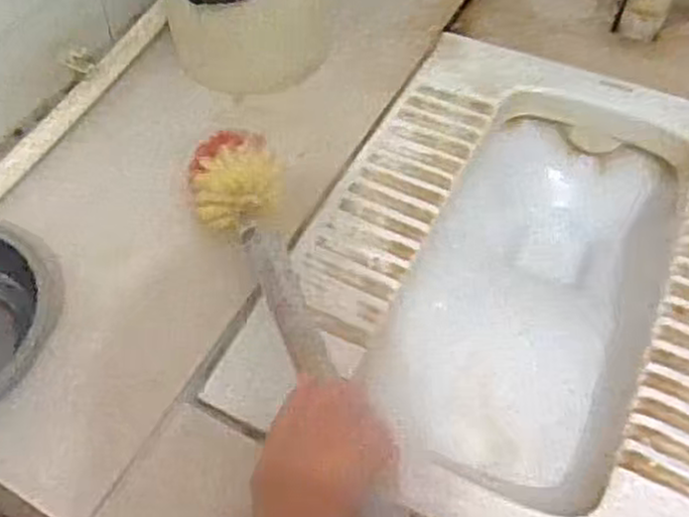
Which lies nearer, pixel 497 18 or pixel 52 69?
pixel 52 69

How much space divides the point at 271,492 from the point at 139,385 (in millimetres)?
192

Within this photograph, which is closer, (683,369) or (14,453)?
(14,453)

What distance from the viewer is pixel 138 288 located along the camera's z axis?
0.692 metres

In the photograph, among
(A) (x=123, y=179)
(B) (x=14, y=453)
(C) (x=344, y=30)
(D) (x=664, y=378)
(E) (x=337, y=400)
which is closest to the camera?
(E) (x=337, y=400)

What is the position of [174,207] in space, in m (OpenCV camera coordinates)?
(-0.171, -0.051, 0.749)

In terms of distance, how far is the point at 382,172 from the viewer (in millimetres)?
767

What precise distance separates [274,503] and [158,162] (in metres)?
0.416

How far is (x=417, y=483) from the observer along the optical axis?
581 millimetres

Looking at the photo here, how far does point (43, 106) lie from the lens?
0.769 metres

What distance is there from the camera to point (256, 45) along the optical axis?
0.820 m

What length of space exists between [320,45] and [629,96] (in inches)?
13.88

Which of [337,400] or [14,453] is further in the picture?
[14,453]

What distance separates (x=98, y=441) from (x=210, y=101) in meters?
0.389

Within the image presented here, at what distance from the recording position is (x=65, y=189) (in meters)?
0.731

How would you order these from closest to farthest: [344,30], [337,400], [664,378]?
[337,400] → [664,378] → [344,30]

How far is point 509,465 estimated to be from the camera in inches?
25.12

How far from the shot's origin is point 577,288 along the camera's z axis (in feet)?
2.785

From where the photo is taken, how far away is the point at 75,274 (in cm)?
68.5

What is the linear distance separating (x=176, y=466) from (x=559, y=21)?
72.5 cm

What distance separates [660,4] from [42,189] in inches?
29.28

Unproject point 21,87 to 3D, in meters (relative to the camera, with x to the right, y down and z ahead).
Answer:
(-0.330, -0.174, 0.741)

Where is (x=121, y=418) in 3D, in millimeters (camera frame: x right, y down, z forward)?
(-177, 125, 606)
